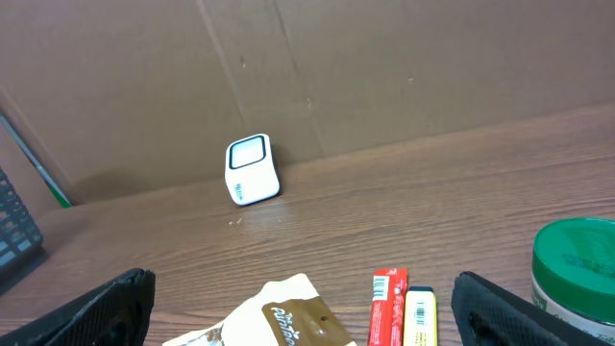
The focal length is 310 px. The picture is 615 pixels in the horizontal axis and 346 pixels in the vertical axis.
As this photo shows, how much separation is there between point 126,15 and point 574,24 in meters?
0.77

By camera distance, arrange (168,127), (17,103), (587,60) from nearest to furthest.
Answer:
1. (587,60)
2. (168,127)
3. (17,103)

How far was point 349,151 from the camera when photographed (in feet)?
2.08

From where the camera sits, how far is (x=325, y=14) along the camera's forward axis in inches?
20.62

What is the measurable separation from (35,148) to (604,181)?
1.21 m

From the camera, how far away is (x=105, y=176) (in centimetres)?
84.8

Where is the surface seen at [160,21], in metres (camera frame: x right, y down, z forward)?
(-0.278, -0.289, 0.597)

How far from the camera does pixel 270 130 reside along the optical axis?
0.65 metres

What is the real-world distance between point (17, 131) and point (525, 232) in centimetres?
115.8

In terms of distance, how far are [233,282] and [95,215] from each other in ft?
1.90

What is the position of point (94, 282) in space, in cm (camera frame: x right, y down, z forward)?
(-33.5, 17.6, 49.2)

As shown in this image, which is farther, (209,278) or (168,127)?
(168,127)

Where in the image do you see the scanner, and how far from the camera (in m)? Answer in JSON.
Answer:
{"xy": [252, 170], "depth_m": 0.538}

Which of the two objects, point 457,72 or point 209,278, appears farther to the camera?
point 457,72

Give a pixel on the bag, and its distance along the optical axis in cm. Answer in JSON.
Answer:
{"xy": [279, 317], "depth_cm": 28.6}

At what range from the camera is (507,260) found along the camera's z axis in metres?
0.29

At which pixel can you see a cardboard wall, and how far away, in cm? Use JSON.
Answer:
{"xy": [385, 66], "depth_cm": 54.0}

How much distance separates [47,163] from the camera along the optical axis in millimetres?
884

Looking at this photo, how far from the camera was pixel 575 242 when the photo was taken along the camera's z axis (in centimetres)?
19.0

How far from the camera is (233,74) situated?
613 mm
